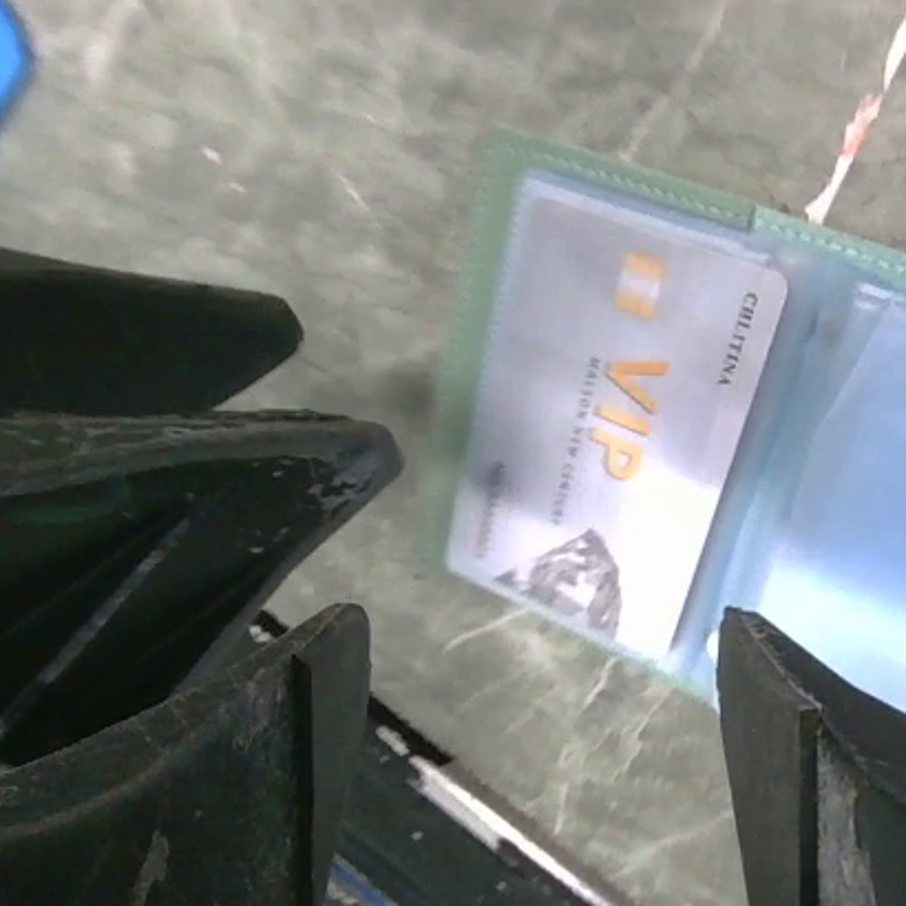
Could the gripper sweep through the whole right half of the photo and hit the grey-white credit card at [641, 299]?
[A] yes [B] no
A
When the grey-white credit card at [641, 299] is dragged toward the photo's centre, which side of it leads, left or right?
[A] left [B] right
A
